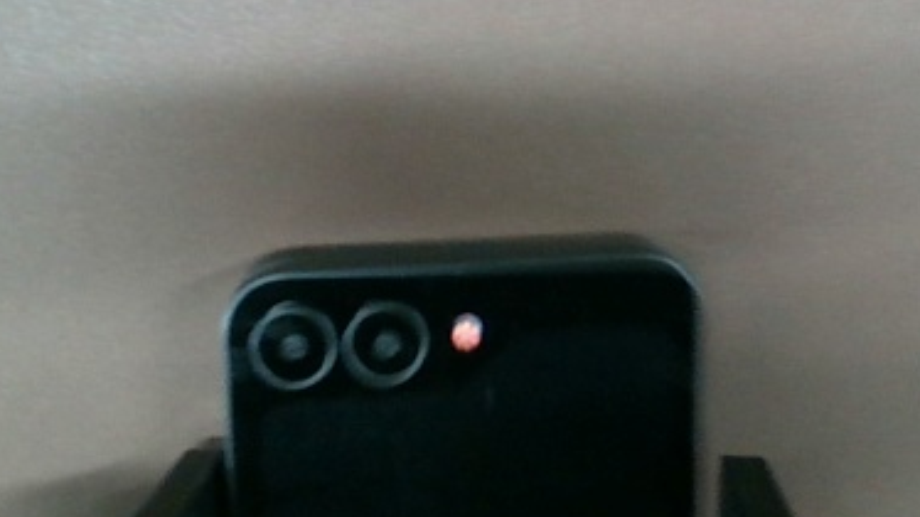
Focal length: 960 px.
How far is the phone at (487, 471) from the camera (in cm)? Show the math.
Real span ≈ 6.7 cm
Endpoints: (230, 471), (694, 471)
Span in the image = 694 - 230 = 464 px
Distance from the camera = focal length * real span / span in the image = 960 * 6.7 / 464 = 13.9 cm
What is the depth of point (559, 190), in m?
0.155
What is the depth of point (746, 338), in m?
0.164
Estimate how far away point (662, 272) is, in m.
0.139
